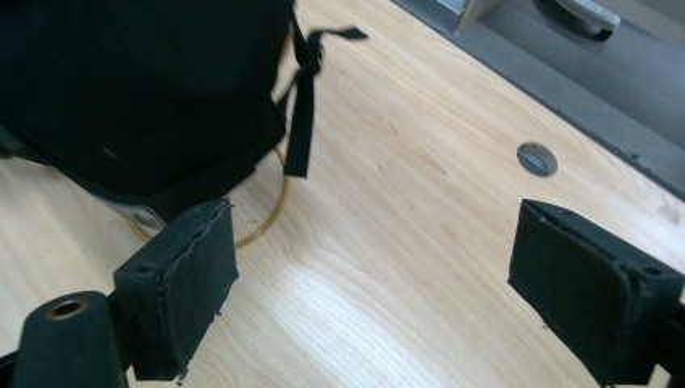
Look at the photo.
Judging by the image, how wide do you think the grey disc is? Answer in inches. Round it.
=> around 2 in
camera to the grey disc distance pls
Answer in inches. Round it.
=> around 16 in
